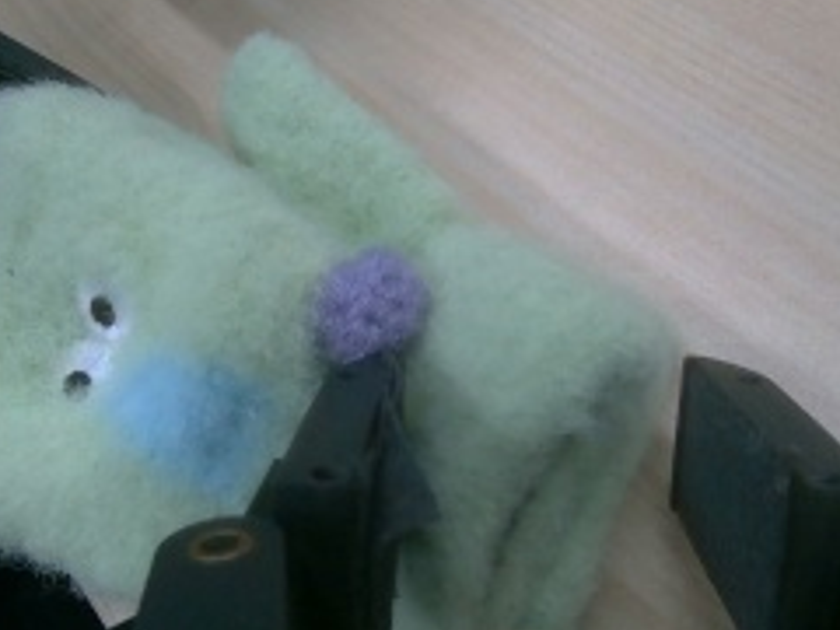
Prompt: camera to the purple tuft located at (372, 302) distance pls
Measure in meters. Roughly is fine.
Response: 0.10 m

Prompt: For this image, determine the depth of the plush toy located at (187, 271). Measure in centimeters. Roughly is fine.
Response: 11 cm

